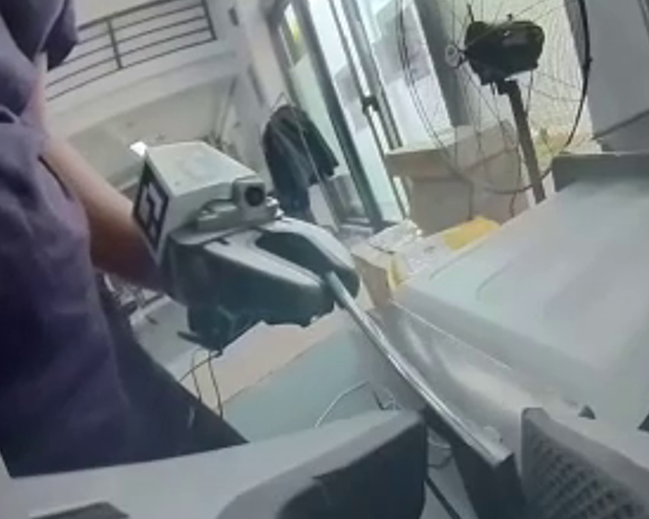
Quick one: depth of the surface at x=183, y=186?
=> I'd estimate 28.2cm.
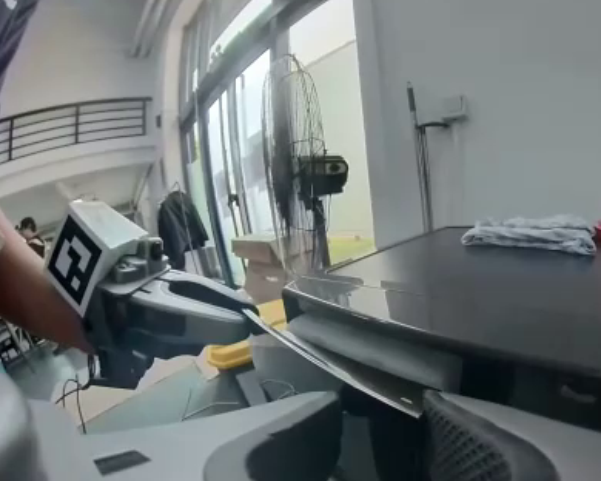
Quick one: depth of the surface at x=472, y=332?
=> I'd estimate 9.3cm.
